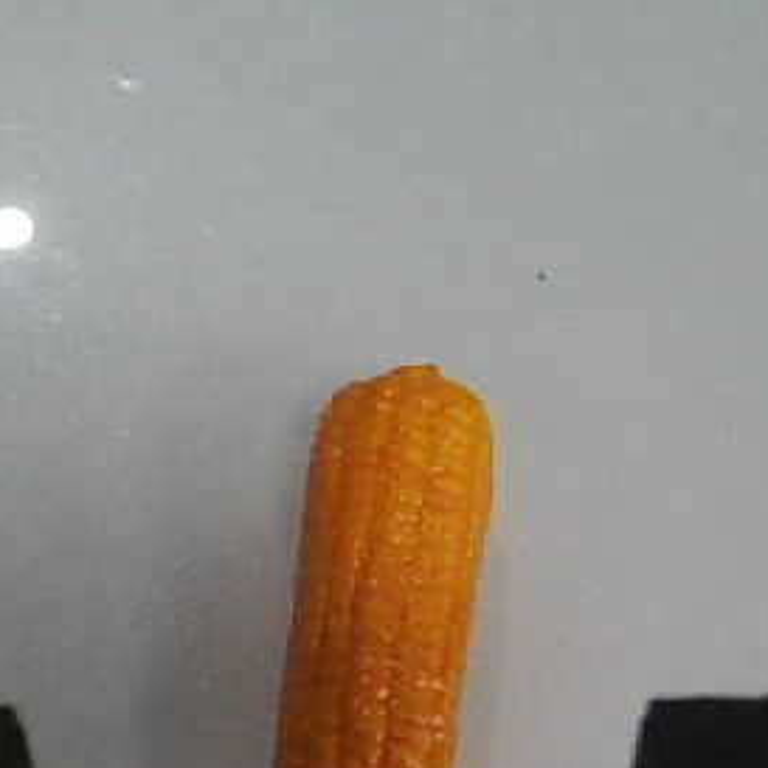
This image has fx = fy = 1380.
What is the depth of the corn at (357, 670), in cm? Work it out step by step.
Actual span ≈ 3.8 cm
Edges: (288, 660), (460, 685)
Apparent span = √((460 - 288)² + (685 - 660)²) = 174 px
Depth = focal length × actual span / apparent span = 1380 × 3.8 / 174 = 30.1 cm
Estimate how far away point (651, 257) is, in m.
0.390
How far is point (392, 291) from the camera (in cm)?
38.0
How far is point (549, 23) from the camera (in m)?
0.420
